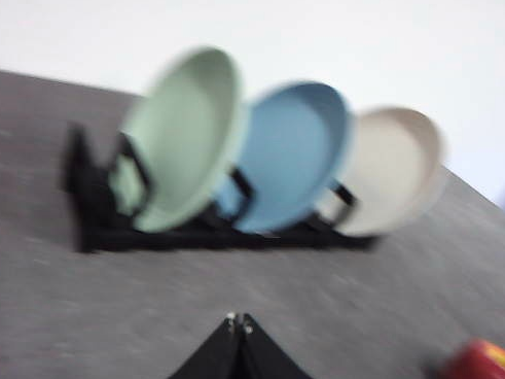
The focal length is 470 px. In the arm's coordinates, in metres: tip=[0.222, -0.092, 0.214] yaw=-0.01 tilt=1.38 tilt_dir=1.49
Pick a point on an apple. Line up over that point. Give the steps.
Apple: pixel (487, 377)
Spot straight below the gripper: below the picture
Offset right in the picture ~ 0.285 m
Offset up in the picture ~ 0.189 m
Picture right, in the arm's axes = (cos(yaw), sin(yaw)) = (cos(-0.01), sin(-0.01)) = (1.000, -0.010)
Picture up, in the arm's axes = (-sin(yaw), cos(yaw)) = (0.010, 1.000)
Move = offset right * picture right + offset up * picture up = 0.285 * (1.000, -0.010) + 0.189 * (0.010, 1.000) = (0.287, 0.186) m
Target = tip + move = (0.222, -0.092) + (0.287, 0.186) = (0.509, 0.094) m
Distance to move = sqrt(0.287**2 + 0.186**2) = 0.342 m
Lined up to begin with (within 0.02 m)? 0.342 >= 0.02, so no
